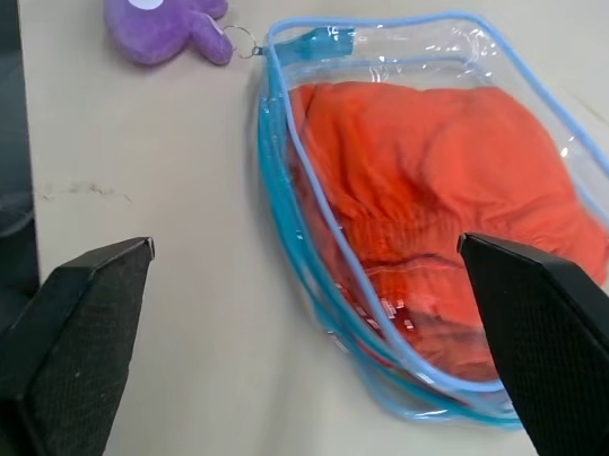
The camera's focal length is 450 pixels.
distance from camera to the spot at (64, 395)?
About 6.1 cm

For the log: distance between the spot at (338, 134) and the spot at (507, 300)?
About 18.9 cm

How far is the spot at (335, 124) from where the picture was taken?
About 26.3 cm

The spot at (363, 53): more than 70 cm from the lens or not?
No

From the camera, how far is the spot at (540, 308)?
About 7.4 cm

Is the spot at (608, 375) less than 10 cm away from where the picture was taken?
Yes

